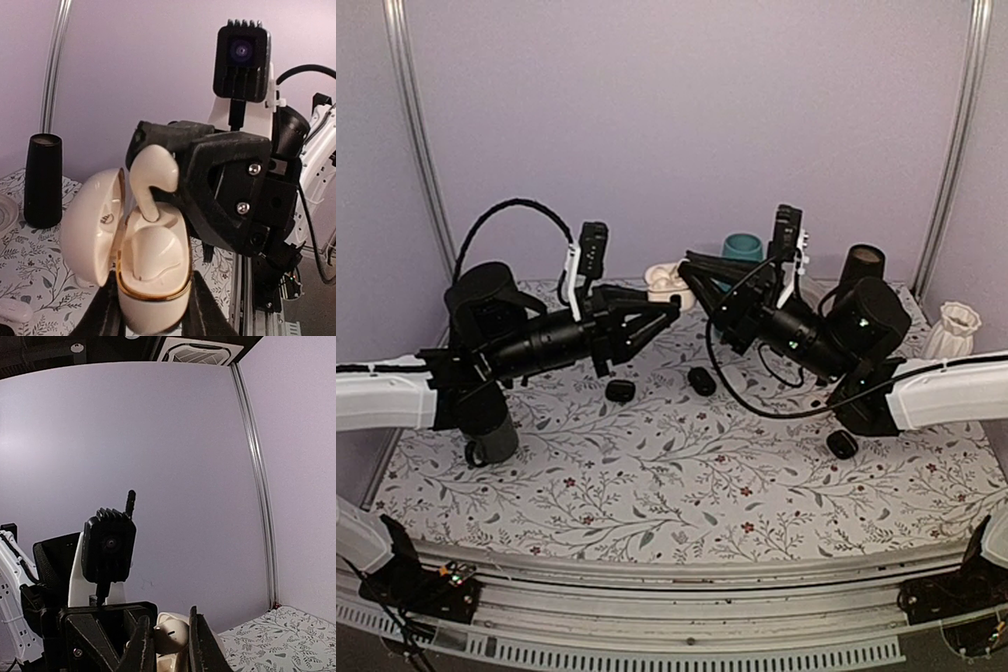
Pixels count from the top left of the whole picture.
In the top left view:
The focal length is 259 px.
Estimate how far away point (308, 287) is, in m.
0.518
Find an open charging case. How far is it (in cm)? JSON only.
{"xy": [148, 276], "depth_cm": 6.3}
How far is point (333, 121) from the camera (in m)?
0.317
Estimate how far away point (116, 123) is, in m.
0.777
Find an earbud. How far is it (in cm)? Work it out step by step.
Pixel: (155, 177)
Endpoints: (136, 203), (169, 152)
Apparent size = sqrt((169 - 136)^2 + (203 - 152)^2) = 61 px
Physical size ≈ 2.1 cm
Distance = focal length * physical size / apparent size = 259 * 2.1 / 61 = 8.9 cm
